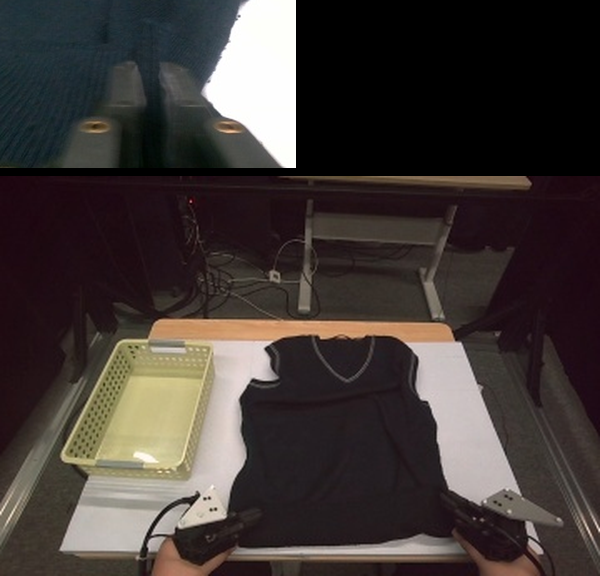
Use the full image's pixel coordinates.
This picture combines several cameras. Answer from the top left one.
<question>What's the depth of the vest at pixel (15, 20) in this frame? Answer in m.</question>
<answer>0.19 meters.</answer>
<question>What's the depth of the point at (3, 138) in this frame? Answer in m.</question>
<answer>0.12 meters.</answer>
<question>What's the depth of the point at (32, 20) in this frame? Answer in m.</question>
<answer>0.19 meters.</answer>
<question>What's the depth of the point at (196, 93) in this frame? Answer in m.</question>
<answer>0.09 meters.</answer>
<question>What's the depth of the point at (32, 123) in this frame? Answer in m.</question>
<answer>0.13 meters.</answer>
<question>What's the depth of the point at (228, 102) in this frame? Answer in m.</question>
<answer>0.15 meters.</answer>
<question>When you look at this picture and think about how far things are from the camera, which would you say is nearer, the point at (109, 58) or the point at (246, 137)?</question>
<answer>The point at (246, 137) is nearer.</answer>
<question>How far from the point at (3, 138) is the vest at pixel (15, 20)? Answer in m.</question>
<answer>Straight line: 0.11 meters.</answer>
